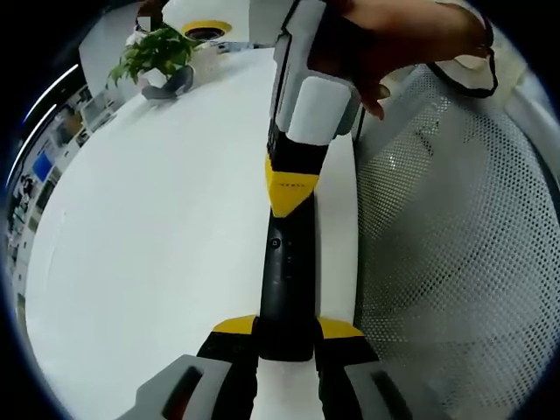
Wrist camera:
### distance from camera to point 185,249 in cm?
15.2 centimetres

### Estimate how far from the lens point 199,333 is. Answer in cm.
11.6 centimetres

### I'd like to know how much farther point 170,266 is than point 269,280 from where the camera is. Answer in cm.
2.8 centimetres

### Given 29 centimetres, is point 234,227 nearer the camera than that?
yes

